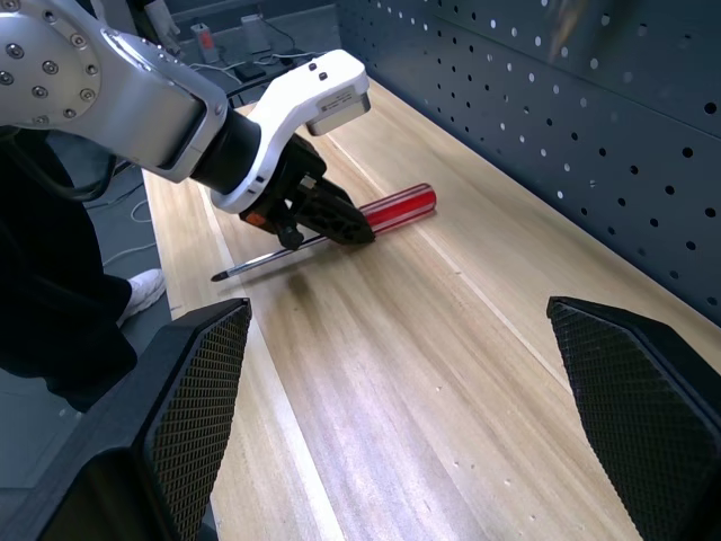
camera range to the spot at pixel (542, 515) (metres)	0.21
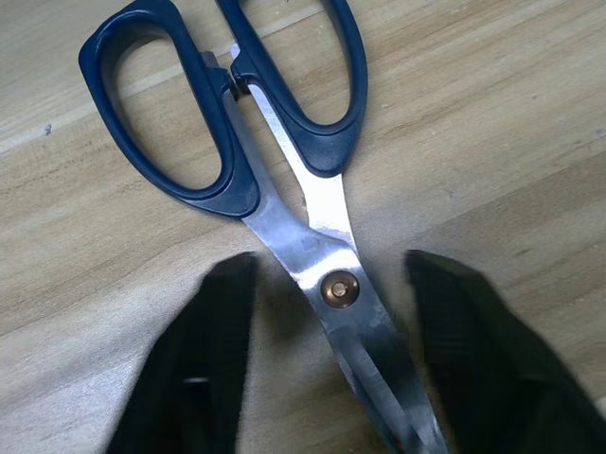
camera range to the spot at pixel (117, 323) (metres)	0.11
